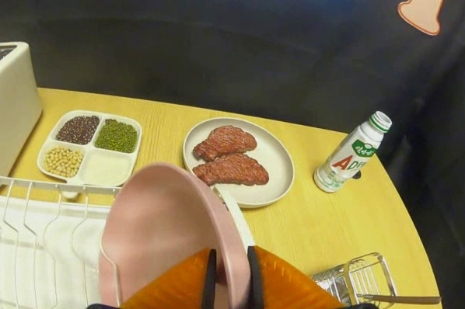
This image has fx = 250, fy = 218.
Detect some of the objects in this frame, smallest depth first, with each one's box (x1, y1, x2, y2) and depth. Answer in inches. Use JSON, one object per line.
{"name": "white divided tray", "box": [37, 110, 142, 186], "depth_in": 13.6}
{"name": "white bottle", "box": [313, 111, 392, 193], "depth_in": 15.8}
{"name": "raw steak", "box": [193, 153, 269, 186], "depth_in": 16.7}
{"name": "raw steak", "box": [193, 126, 257, 161], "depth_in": 18.2}
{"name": "white plate", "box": [183, 117, 295, 208], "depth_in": 19.7}

